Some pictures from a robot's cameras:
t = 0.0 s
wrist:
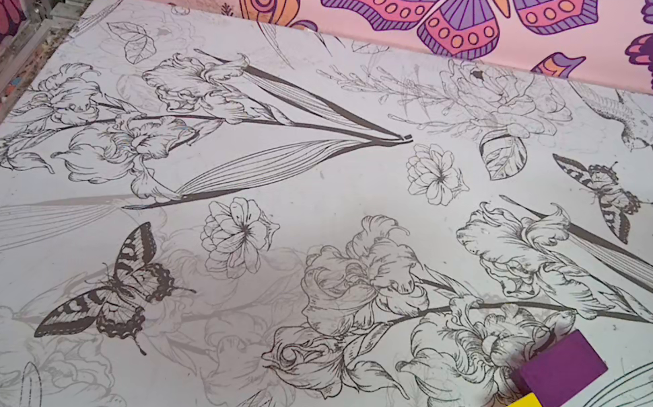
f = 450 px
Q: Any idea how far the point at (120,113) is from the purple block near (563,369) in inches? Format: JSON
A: {"value_in": 15.1}
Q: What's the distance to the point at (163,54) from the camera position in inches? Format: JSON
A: {"value_in": 17.3}
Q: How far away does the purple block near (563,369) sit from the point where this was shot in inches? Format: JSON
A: {"value_in": 11.6}
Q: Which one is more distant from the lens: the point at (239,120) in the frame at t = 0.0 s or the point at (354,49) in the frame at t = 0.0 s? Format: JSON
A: {"value": "point at (354,49) in the frame at t = 0.0 s"}
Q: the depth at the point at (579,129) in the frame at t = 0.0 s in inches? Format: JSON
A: {"value_in": 18.1}
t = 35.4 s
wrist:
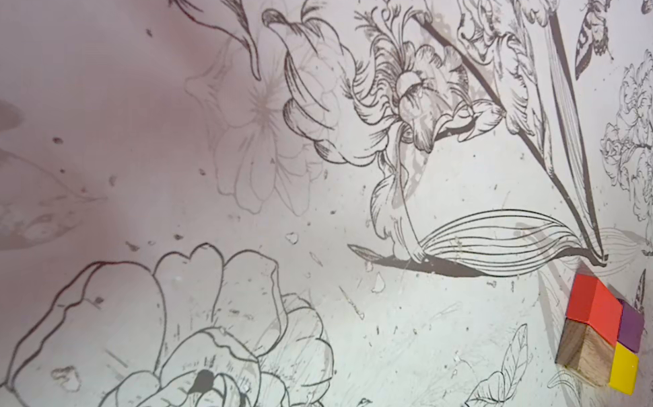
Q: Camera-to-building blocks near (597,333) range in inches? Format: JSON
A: {"value_in": 12.0}
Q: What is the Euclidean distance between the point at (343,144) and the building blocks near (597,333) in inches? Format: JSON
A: {"value_in": 9.8}
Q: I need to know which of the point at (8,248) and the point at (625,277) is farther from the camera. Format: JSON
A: {"value": "point at (625,277)"}
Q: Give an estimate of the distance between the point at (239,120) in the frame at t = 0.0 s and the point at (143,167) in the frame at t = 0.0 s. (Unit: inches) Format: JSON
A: {"value_in": 3.5}
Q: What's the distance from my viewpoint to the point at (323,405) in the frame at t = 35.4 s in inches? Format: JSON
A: {"value_in": 6.7}
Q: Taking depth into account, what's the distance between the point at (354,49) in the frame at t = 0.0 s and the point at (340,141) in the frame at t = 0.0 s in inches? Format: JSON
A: {"value_in": 5.3}
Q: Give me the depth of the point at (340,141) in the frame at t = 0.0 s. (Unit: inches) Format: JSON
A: {"value_in": 15.9}
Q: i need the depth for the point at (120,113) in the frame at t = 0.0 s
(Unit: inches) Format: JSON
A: {"value_in": 15.3}
